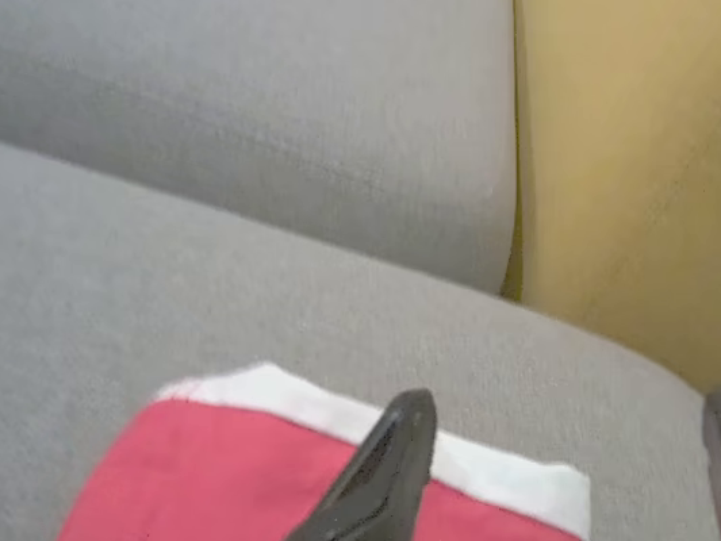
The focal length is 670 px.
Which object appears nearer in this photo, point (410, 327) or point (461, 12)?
point (410, 327)

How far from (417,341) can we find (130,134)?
9.57 inches

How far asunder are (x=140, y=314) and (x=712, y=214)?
332mm

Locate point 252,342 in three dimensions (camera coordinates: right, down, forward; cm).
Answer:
(-4.1, 2.9, 28.5)

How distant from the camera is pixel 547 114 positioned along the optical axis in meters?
0.62

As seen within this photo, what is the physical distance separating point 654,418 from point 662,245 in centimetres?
14.6

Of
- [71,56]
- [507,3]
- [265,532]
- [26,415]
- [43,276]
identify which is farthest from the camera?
[507,3]

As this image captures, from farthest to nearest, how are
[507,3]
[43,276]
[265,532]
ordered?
[507,3]
[43,276]
[265,532]

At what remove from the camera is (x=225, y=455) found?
0.19 m

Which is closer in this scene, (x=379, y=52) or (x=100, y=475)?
(x=100, y=475)

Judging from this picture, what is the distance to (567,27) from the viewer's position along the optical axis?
0.64m

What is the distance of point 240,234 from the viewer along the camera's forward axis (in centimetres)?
34.9

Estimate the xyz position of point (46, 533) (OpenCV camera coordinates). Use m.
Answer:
(-0.085, 0.074, 0.206)

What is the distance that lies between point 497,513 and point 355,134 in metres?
0.33

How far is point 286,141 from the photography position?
47.4 cm

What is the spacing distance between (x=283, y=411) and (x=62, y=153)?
32.4 centimetres

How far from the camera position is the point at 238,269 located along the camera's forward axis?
0.32 m

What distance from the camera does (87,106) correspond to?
0.46m

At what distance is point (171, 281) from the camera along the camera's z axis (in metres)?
0.30

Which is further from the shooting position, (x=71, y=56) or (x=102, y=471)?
(x=71, y=56)

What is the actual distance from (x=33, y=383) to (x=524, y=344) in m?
0.21

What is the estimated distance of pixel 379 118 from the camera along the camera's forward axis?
0.50m

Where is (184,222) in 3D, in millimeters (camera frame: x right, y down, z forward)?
(-76, -20, 341)
